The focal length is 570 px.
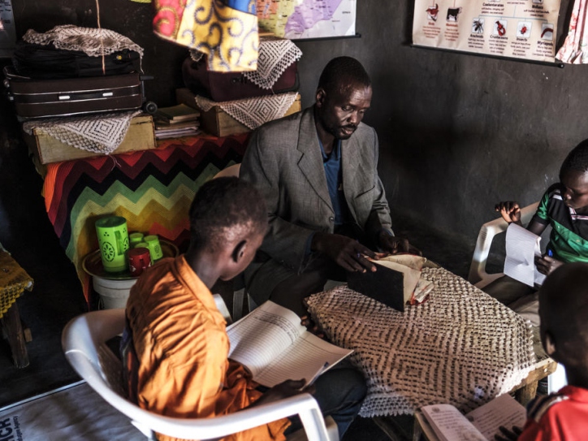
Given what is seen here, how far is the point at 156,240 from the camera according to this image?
3.26m

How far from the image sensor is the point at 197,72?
3.66m

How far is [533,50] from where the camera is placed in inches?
126

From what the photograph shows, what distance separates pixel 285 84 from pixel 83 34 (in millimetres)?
1237

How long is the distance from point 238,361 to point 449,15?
114 inches

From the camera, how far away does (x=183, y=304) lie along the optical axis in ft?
4.66

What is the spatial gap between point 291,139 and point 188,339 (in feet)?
4.25

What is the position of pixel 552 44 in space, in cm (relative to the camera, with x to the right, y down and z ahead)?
(144, -98, 308)

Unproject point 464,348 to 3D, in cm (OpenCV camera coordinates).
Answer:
(51, 38, 166)

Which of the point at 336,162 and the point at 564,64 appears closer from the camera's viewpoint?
the point at 336,162

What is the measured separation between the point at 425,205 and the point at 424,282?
2.47 meters

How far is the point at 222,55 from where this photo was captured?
1866mm

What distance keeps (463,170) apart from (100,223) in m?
2.40

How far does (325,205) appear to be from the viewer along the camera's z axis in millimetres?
2496

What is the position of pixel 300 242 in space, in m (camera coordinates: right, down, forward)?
(0.03, 0.09, 2.32)

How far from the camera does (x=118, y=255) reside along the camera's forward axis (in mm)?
3114

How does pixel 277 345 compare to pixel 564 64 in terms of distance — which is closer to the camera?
pixel 277 345

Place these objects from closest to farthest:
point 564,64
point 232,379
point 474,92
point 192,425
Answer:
point 192,425, point 232,379, point 564,64, point 474,92

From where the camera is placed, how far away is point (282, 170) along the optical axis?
2.48 metres

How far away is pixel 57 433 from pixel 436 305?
172cm

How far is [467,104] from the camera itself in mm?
3791

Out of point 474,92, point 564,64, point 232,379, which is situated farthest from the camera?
point 474,92

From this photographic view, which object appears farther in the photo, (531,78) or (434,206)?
(434,206)
